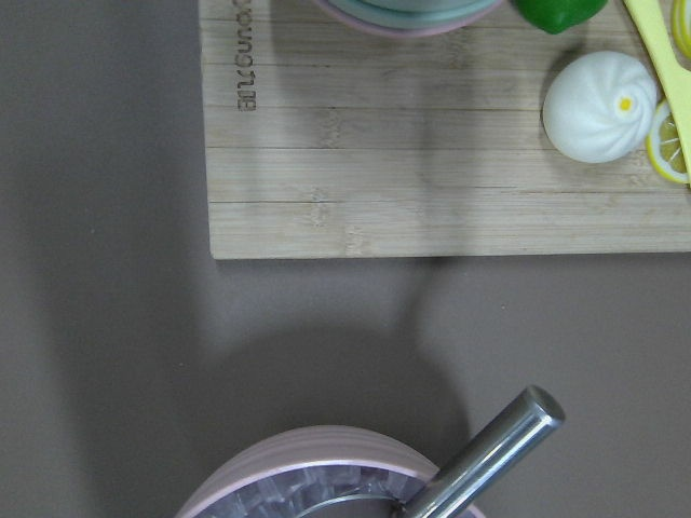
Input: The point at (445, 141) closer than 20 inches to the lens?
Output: Yes.
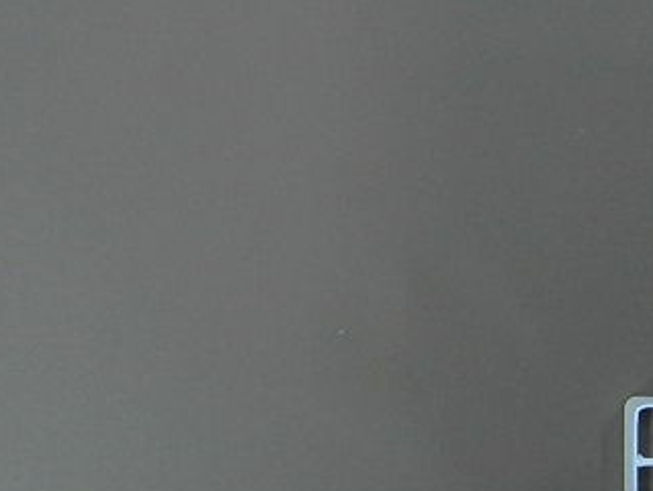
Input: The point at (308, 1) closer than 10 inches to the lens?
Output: No.
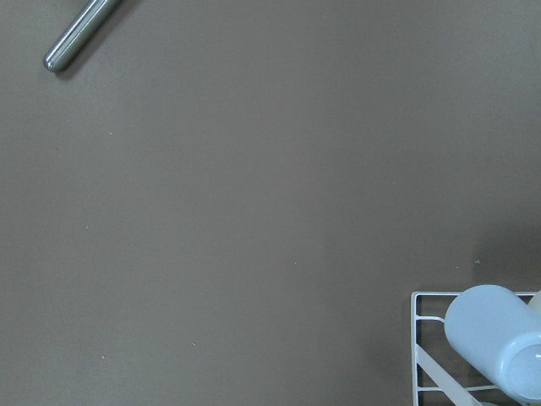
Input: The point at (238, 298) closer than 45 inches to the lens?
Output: Yes.
